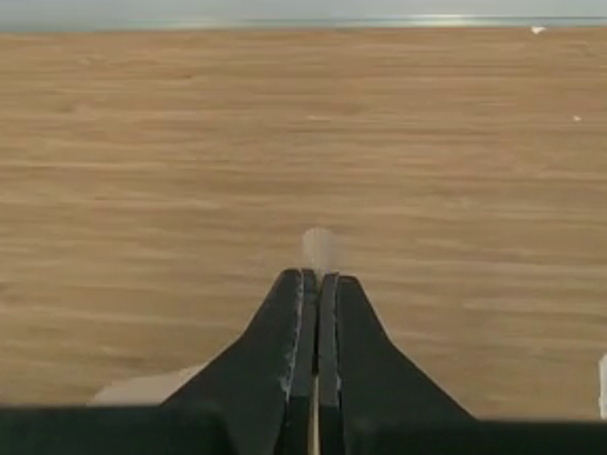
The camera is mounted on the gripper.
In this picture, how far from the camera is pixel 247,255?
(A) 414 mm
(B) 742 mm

A

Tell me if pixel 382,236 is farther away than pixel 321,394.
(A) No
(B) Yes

B

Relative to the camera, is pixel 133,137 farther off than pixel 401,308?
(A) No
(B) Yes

B

